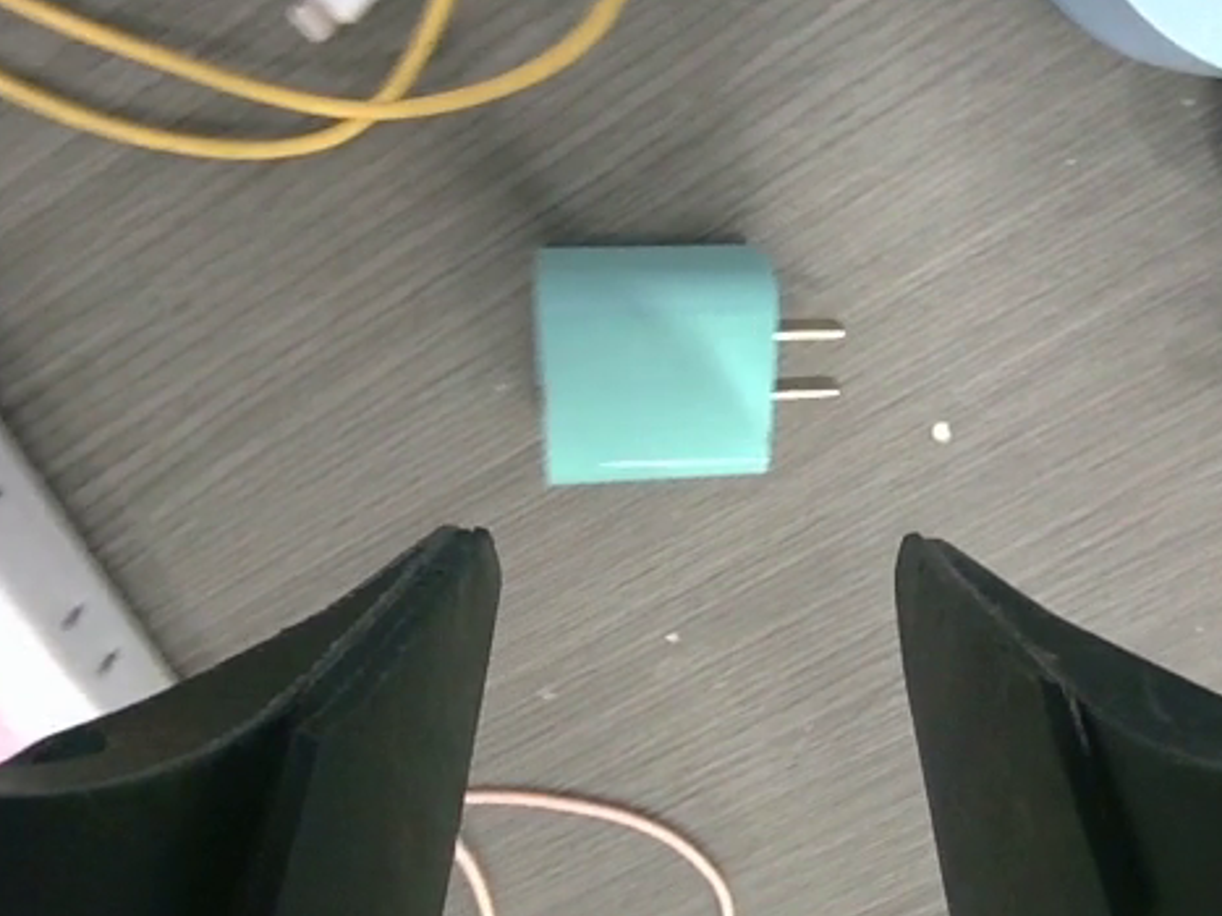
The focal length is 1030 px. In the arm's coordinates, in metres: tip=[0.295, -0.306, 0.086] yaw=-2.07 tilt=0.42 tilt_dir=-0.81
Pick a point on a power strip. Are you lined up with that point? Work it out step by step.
Power strip: pixel (9, 642)
Where the gripper would land: (665, 423)
Error right in the image ~ -0.120 m
Error up in the image ~ -0.035 m
Image right, in the arm's axes = (cos(yaw), sin(yaw)) = (cos(-2.07), sin(-2.07)) = (-0.479, -0.878)
Image up, in the arm's axes = (-sin(yaw), cos(yaw)) = (0.878, -0.479)
Move = error right * image right + error up * image up = -0.120 * (-0.479, -0.878) + (-0.035) * (0.878, -0.479) = (0.027, 0.122) m
Target = tip + move = (0.295, -0.306) + (0.027, 0.122) = (0.322, -0.184) m
Distance to move = sqrt(0.027**2 + 0.122**2) = 0.125 m
Lined up (within 0.02 m)? 0.125 >= 0.02, so no
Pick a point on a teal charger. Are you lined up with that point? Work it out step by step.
Teal charger: pixel (658, 341)
Where the gripper would land: (665, 423)
Error right in the image ~ -0.001 m
Error up in the image ~ 0.016 m
Image right, in the arm's axes = (cos(yaw), sin(yaw)) = (cos(-2.07), sin(-2.07)) = (-0.479, -0.878)
Image up, in the arm's axes = (-sin(yaw), cos(yaw)) = (0.878, -0.479)
Move = error right * image right + error up * image up = -0.001 * (-0.479, -0.878) + 0.016 * (0.878, -0.479) = (0.015, -0.007) m
Target = tip + move = (0.295, -0.306) + (0.015, -0.007) = (0.310, -0.313) m
Distance to move = sqrt(0.015**2 + (-0.007)**2) = 0.017 m
Lined up (within 0.02 m)? 0.017 < 0.02, so yes
